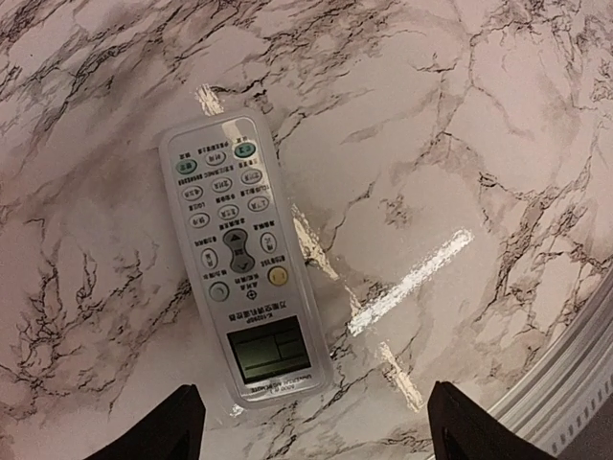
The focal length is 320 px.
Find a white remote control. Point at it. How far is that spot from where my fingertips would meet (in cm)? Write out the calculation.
Where the fingertips would meet: at (315, 404), depth ≈ 9.3 cm
White remote control: at (235, 229), depth ≈ 12.9 cm
Ahead = object depth − fingertip depth = 12.9 − 9.3 = 3.6 cm
Right of the fingertips ≈ -3.2 cm
Down from the fingertips ≈ -5.6 cm
Distance = √(ahead² + right² + down²) = √(3.6² + (-3.2)² + (-5.6)²) = 7.4 cm
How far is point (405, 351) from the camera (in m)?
0.161
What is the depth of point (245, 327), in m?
0.131
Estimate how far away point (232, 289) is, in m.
0.129
